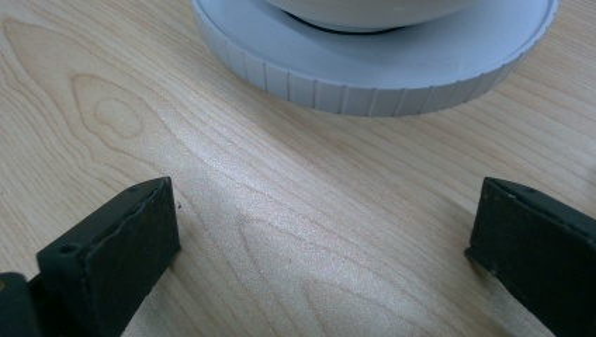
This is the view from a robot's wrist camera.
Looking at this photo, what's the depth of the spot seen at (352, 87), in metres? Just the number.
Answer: 0.11
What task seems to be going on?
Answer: unclear; perhaps handling the white object on the disc
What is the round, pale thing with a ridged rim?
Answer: a lid, plate or shallow base
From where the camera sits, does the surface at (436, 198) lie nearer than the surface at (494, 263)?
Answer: no
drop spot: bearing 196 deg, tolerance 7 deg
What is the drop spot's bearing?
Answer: 196 deg
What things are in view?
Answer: pale ridged disc, white rounded object, wooden table, black gripper fingers
